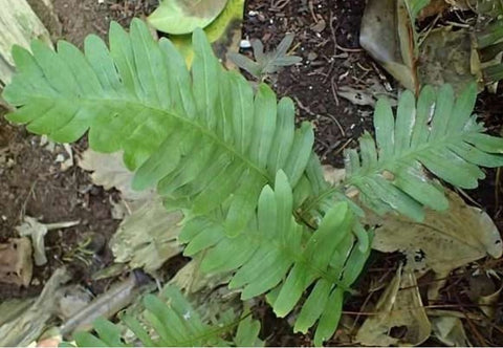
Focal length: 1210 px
What width must the gripper clear to close on the green fern leaf near (286, 257)? Reply in plain English.

My estimate is 9.6 cm.

